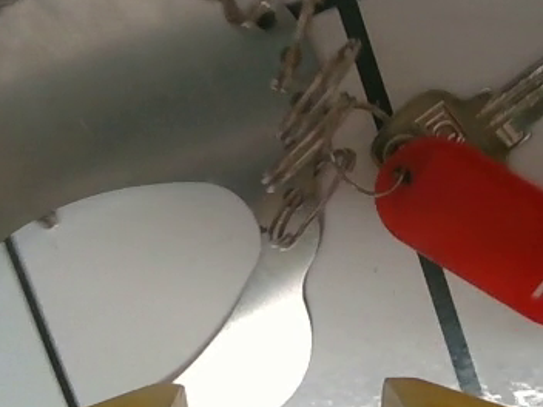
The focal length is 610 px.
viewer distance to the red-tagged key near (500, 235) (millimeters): 110
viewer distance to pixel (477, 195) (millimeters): 111
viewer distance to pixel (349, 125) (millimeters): 120
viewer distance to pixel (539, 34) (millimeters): 106
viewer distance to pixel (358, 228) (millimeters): 124
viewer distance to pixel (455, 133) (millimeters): 113
